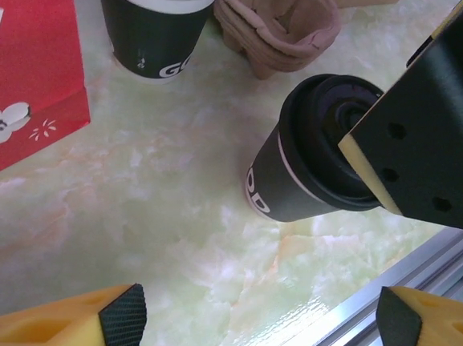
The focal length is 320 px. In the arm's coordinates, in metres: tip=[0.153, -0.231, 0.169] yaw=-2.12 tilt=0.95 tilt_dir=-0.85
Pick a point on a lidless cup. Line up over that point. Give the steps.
Lidless cup: pixel (160, 31)
Where the gripper would land: (180, 296)
Gap right in the picture: about -0.042 m
Gap up in the picture: about 0.163 m
Picture right, in the arm's axes = (cos(yaw), sin(yaw)) = (cos(-2.12), sin(-2.12)) = (-0.522, -0.853)
Picture up, in the arm's axes = (-sin(yaw), cos(yaw)) = (0.853, -0.522)
Move = gap right * picture right + gap up * picture up = -0.042 * (-0.522, -0.853) + 0.163 * (0.853, -0.522) = (0.161, -0.049) m
Target = tip + move = (0.153, -0.231) + (0.161, -0.049) = (0.314, -0.280) m
Length of the move = sqrt(0.161^2 + (-0.049)^2) = 0.168 m
Lined up already (within 0.02 m)? 0.168 >= 0.02, so no
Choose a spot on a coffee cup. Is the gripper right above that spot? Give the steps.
Coffee cup: pixel (298, 179)
Where the gripper would land: (180, 296)
Gap right in the picture: about 0.045 m
Gap up in the picture: about 0.061 m
Picture right, in the arm's axes = (cos(yaw), sin(yaw)) = (cos(-2.12), sin(-2.12)) = (-0.522, -0.853)
Picture up, in the arm's axes = (-sin(yaw), cos(yaw)) = (0.853, -0.522)
Move = gap right * picture right + gap up * picture up = 0.045 * (-0.522, -0.853) + 0.061 * (0.853, -0.522) = (0.029, -0.070) m
Target = tip + move = (0.153, -0.231) + (0.029, -0.070) = (0.182, -0.301) m
Length of the move = sqrt(0.029^2 + (-0.070)^2) = 0.076 m
Lined up (within 0.02 m)? 0.076 >= 0.02, so no
